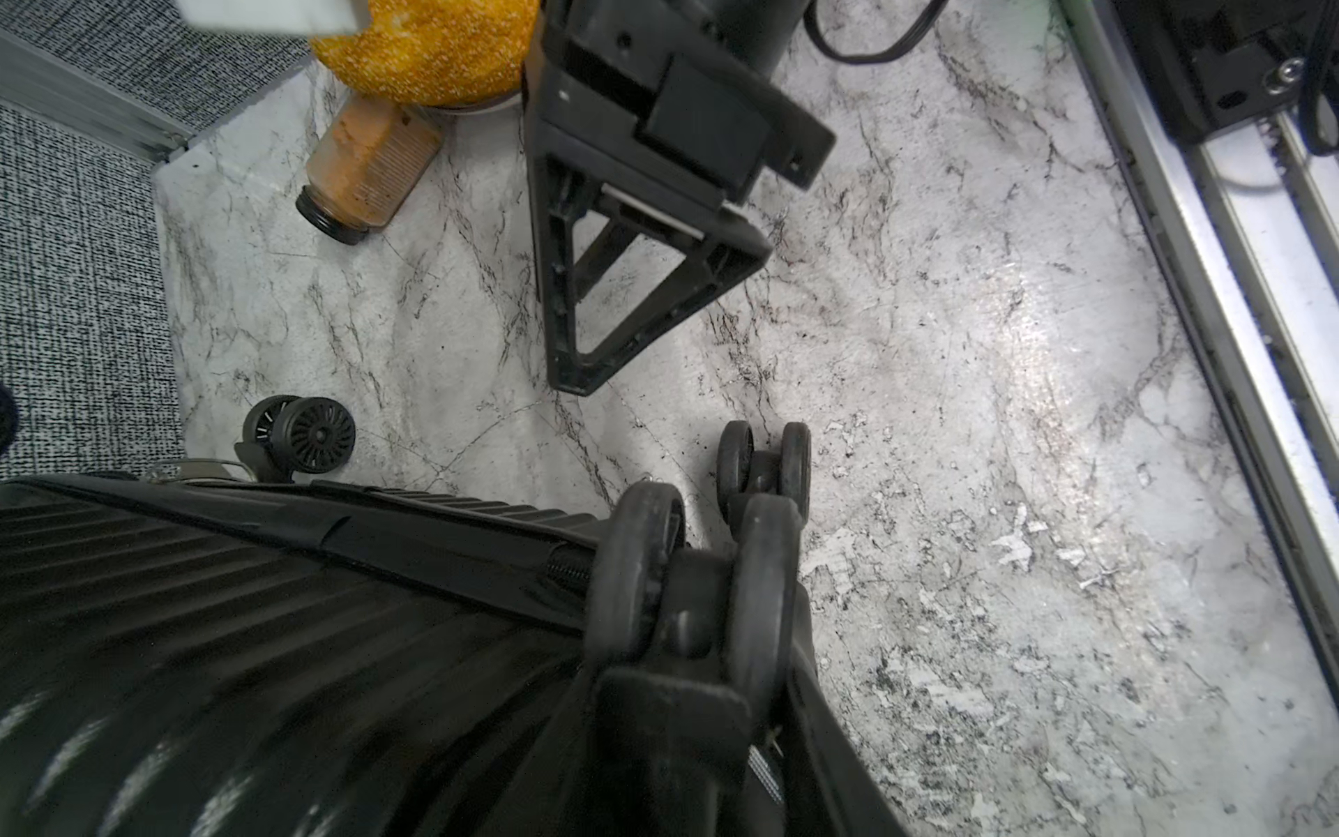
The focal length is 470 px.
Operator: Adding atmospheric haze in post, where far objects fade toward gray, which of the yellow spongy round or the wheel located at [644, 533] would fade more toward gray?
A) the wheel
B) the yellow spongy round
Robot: B) the yellow spongy round
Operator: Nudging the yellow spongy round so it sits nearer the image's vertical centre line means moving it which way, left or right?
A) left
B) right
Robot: B) right
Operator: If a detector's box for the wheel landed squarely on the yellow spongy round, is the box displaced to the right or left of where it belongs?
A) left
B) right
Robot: A) left
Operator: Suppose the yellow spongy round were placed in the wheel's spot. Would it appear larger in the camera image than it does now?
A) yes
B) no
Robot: A) yes
